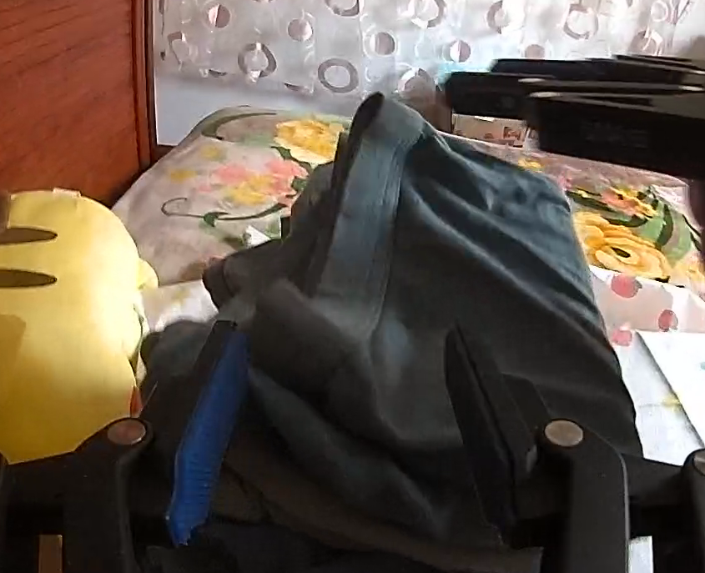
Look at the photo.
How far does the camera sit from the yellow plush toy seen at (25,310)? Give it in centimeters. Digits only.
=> 39.2
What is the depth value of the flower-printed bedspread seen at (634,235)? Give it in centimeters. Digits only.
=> 104.3
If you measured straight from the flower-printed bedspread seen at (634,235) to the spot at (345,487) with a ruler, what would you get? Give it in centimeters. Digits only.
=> 112.2
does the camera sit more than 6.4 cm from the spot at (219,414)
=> Yes
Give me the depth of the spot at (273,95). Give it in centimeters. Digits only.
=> 192.5
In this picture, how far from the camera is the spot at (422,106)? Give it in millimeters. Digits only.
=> 1853
